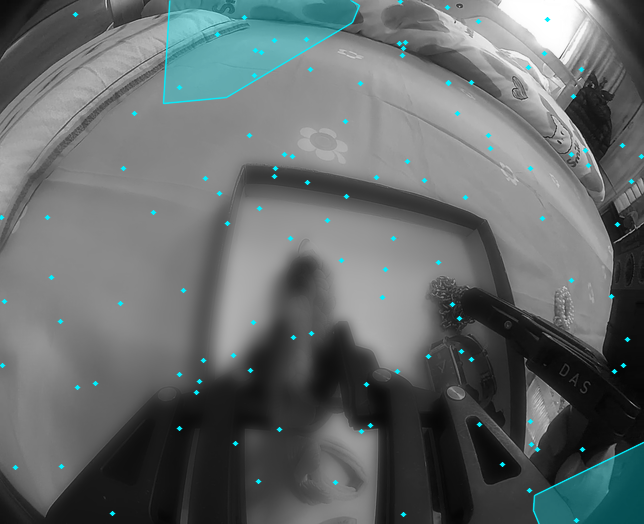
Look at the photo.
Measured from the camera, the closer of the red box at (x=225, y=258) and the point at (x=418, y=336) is the red box at (x=225, y=258).
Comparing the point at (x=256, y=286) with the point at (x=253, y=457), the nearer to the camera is the point at (x=253, y=457).
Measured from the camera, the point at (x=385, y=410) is 6.4 centimeters away.
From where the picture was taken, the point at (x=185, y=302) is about 12.5 centimeters away.
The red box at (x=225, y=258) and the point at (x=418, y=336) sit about 12.7 centimeters from each other.
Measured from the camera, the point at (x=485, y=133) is 32.3 centimeters away.
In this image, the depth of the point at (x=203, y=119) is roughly 19.2 centimeters.
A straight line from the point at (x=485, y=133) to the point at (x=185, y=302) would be 51.2 centimeters long.
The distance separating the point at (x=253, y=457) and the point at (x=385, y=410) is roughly 8.3 centimeters.
